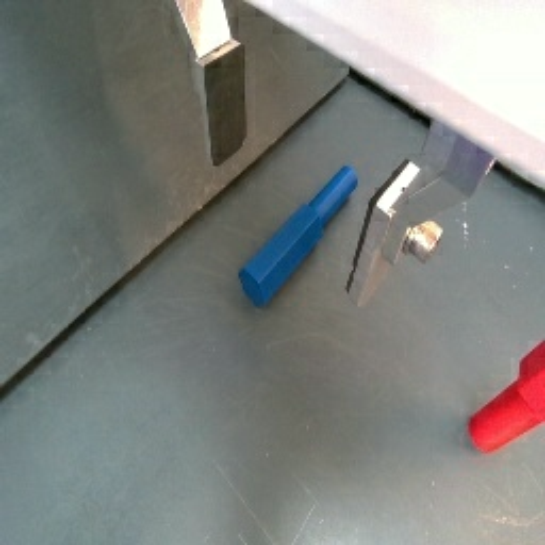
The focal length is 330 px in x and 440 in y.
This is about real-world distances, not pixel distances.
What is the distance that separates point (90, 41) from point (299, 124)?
159 mm

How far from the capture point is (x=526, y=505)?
15.8cm

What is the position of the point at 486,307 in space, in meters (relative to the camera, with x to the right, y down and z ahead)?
(0.138, 0.015, 0.206)

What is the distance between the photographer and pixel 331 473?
0.161m

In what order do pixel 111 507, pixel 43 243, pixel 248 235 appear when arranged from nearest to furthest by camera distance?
pixel 111 507 < pixel 43 243 < pixel 248 235

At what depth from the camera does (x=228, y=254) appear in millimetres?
219

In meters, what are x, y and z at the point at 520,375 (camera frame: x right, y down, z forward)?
(0.106, 0.032, 0.137)

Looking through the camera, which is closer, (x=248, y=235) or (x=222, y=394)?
(x=222, y=394)

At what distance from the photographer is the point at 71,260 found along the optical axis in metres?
0.182

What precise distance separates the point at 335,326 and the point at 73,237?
0.153 metres

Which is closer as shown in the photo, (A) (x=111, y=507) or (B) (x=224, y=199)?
(A) (x=111, y=507)

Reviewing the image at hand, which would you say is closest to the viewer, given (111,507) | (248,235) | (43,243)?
(111,507)

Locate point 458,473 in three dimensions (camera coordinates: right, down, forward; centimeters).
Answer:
(9.5, 7.4, 16.3)

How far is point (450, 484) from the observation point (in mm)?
161

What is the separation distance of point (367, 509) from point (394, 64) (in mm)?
145

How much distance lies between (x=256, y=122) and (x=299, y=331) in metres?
0.125

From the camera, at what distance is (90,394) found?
6.88 inches

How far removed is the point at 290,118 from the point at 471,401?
193 mm

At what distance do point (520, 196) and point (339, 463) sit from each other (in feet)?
0.699

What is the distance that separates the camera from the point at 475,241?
9.05 inches

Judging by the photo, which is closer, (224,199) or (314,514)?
(314,514)

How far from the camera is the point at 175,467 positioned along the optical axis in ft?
0.527

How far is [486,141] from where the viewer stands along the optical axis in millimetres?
64
